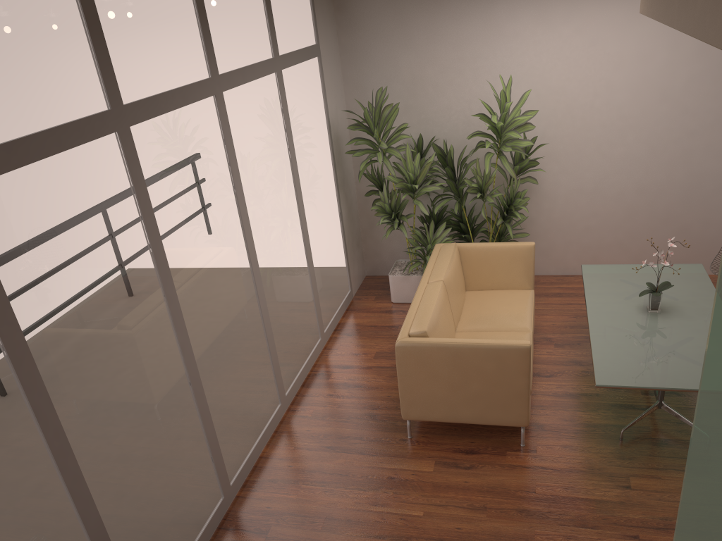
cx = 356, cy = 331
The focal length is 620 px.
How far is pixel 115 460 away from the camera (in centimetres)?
293

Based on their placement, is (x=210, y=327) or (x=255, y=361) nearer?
(x=210, y=327)

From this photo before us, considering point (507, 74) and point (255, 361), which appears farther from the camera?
point (507, 74)

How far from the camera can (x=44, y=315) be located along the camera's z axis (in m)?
2.49

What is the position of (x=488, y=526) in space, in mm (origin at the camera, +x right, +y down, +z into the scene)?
(771, 1148, 3647)

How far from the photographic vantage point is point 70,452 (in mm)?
2639

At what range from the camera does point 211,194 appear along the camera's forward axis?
12.3 feet

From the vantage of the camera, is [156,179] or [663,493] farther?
[663,493]

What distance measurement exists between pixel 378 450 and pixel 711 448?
2.96 metres

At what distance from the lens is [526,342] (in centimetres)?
388

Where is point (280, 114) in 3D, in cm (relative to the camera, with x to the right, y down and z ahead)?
(-57, -163, 468)

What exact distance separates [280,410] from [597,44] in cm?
416

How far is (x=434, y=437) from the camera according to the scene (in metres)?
4.43

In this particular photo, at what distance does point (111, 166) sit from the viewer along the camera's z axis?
286 centimetres

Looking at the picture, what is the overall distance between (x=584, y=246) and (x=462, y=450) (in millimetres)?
3093

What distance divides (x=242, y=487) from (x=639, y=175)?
4577 mm

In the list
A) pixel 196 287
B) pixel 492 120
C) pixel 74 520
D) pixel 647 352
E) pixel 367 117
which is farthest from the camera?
pixel 367 117

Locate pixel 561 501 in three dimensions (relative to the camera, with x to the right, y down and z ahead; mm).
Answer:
(1234, 1031, 3748)

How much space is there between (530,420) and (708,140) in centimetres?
323

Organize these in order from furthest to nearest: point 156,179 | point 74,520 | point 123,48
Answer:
1. point 156,179
2. point 123,48
3. point 74,520

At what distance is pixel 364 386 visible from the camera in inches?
201

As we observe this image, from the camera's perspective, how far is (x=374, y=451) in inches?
172

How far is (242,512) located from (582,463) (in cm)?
221
